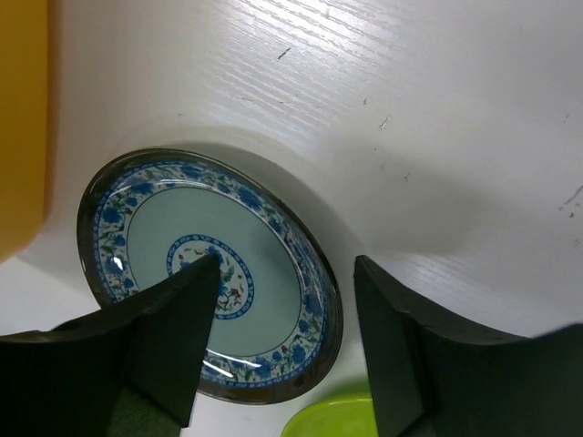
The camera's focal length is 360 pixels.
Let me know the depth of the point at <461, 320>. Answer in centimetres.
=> 8.0 centimetres.
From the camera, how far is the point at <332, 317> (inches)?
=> 6.4 inches.
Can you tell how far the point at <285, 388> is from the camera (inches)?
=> 7.5 inches.
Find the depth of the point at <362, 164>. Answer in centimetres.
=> 14.1 centimetres.
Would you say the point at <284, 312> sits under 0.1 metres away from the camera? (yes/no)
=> No.
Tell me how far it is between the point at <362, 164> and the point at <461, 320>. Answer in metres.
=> 0.076 metres.
